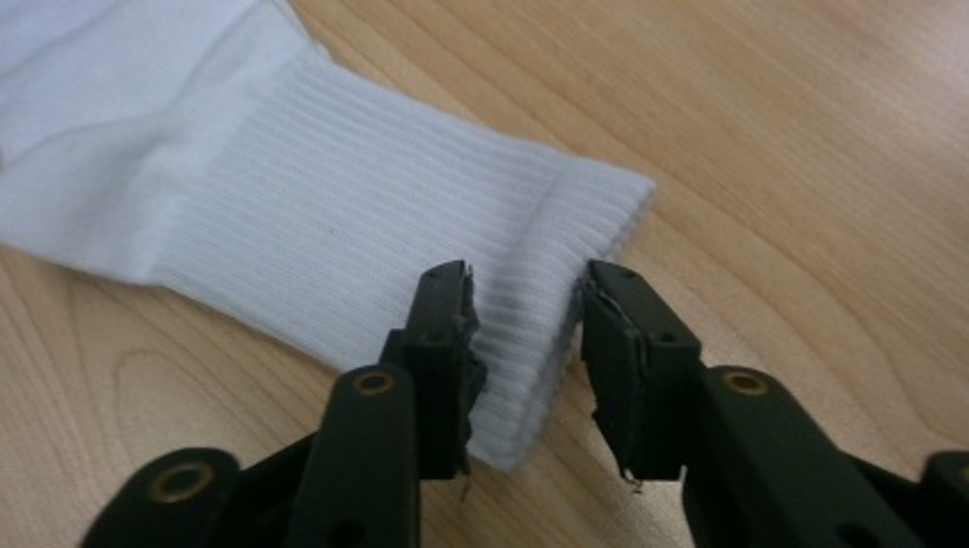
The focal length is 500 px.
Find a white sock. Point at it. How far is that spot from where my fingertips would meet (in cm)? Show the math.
Where the fingertips would meet: at (523, 302), depth ≈ 11.2 cm
White sock: at (268, 188), depth ≈ 13.1 cm
Ahead = object depth - fingertip depth = 13.1 - 11.2 = 1.9 cm
Right of the fingertips ≈ -6.6 cm
Down from the fingertips ≈ -2.9 cm
Total distance = sqrt(ahead^2 + right^2 + down^2) = sqrt(1.9^2 + (-6.6)^2 + (-2.9)^2) = 7.5 cm
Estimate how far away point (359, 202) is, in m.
0.128
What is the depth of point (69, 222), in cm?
12.3
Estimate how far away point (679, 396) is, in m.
0.073
